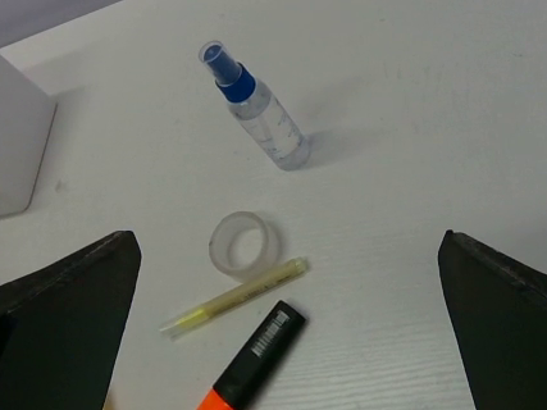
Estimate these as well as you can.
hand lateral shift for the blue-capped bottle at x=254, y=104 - 2 cm to the left.
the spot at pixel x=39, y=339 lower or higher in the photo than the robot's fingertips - Lower.
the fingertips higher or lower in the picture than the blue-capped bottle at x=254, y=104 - Lower.
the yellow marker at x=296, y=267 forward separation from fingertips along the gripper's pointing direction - 10 cm.
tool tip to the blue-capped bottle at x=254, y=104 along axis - 17 cm.
